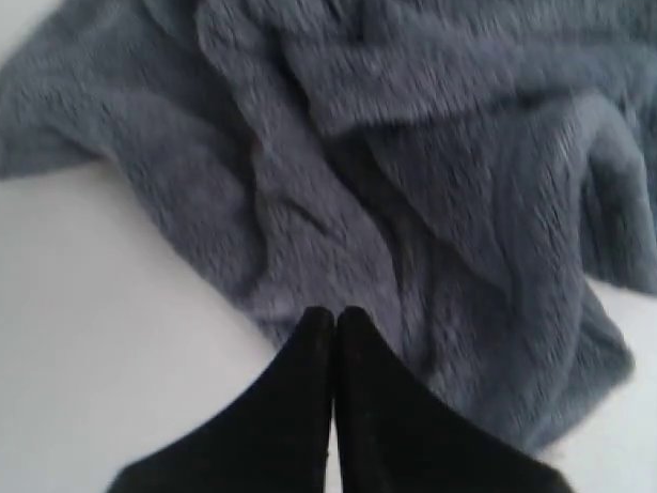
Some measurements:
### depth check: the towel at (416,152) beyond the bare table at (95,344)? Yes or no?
no

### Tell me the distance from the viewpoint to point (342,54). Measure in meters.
0.168

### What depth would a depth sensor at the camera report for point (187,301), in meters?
0.244

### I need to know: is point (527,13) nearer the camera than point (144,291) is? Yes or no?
yes

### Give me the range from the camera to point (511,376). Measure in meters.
0.185

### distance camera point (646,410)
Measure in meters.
0.234

